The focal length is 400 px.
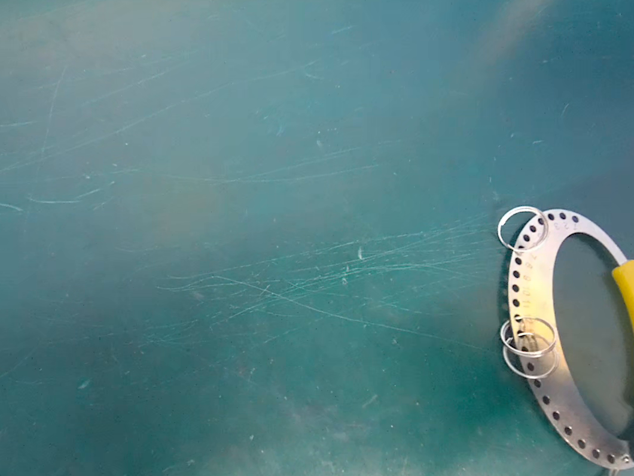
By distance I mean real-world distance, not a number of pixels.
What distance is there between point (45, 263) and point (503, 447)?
23.8 centimetres

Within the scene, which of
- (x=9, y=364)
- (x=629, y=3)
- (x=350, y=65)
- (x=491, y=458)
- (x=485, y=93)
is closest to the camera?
(x=9, y=364)

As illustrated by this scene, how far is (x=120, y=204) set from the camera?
0.637ft

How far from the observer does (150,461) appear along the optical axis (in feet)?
0.510

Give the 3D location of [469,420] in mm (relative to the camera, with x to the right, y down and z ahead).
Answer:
(73, 85, 210)

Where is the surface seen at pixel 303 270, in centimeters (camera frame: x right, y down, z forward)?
(-0.9, 1.7, 21.2)

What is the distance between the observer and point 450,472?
7.74 inches

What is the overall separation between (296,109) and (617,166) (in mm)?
210

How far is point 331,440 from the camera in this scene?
184mm

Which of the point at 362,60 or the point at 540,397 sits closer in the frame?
the point at 540,397

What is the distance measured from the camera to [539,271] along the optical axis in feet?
0.835

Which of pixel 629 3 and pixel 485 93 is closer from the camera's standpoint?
pixel 485 93

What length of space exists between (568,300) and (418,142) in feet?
0.385

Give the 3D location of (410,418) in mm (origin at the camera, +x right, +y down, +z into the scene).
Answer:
(43, 82, 200)

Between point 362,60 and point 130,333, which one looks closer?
point 130,333

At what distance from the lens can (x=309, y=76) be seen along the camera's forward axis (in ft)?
0.862

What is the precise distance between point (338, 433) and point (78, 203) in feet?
0.542

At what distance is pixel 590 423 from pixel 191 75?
27.6cm

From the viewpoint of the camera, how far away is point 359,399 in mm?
196

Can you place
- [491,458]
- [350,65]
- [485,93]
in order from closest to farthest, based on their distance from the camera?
[491,458]
[350,65]
[485,93]

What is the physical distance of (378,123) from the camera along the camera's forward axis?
26.4 centimetres

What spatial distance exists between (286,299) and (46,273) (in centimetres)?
11.7

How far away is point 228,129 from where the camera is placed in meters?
0.231
